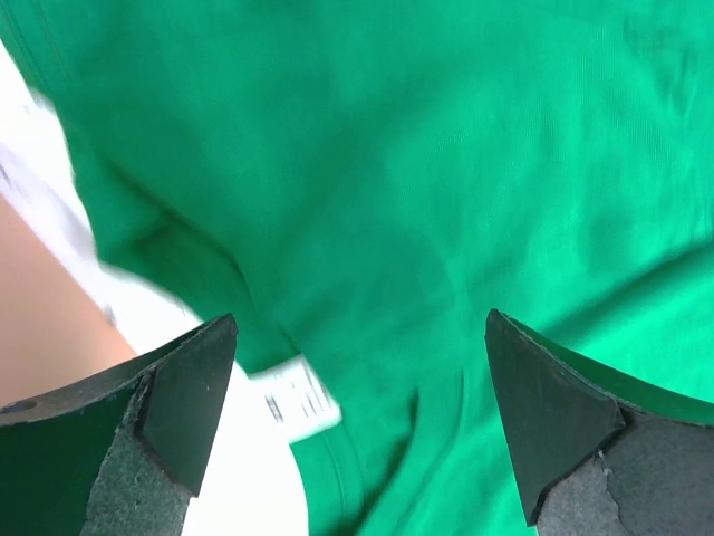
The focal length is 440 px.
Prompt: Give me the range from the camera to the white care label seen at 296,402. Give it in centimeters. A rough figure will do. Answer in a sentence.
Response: Looking through the camera, the white care label seen at 296,402 is about 18 cm away.

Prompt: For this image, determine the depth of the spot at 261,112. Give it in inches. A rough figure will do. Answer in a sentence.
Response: The estimated depth of the spot at 261,112 from the camera is 6 in.

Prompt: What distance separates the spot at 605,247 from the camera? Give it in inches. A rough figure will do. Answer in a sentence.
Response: The spot at 605,247 is at a depth of 7 in.

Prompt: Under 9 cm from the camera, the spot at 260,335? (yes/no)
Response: no

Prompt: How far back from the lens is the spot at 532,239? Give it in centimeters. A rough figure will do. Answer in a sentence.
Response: The distance between the lens and the spot at 532,239 is 17 cm.

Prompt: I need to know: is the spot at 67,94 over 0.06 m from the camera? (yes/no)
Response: yes

